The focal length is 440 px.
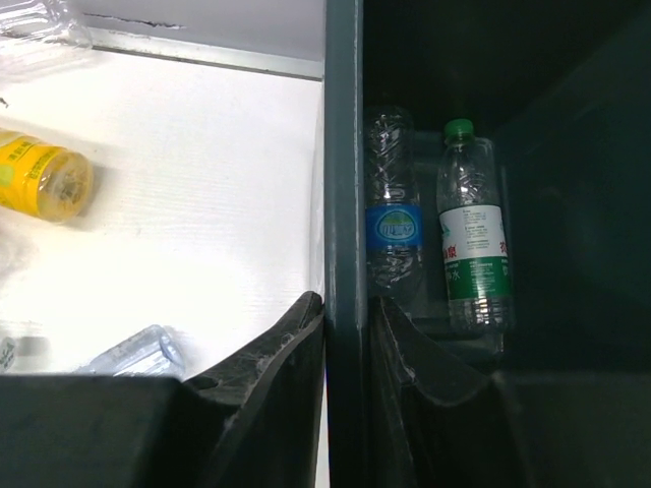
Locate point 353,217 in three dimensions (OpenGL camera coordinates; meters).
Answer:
(0.008, 0.007, -0.121)

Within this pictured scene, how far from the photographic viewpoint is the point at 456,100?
0.429 m

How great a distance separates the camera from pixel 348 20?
13.1 cm

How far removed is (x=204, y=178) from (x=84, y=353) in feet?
0.661

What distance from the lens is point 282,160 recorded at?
0.478 metres

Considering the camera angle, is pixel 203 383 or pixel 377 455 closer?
pixel 203 383

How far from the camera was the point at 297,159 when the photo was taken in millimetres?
481

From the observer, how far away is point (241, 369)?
3.13 inches

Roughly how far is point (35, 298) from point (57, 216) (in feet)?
0.275

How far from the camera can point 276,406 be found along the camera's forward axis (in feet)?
0.217

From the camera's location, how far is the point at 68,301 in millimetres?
427

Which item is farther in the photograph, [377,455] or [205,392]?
[377,455]

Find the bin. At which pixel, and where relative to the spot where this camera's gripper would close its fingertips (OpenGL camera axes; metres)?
(344, 154), offset (-0.002, 0.043, 0.025)

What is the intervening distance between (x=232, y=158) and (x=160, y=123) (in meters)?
0.081

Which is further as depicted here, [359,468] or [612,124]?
[612,124]

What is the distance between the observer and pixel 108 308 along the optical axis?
0.431m

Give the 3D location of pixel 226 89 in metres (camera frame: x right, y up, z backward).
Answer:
(-0.107, 0.167, -0.482)

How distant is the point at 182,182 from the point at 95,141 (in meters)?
0.094
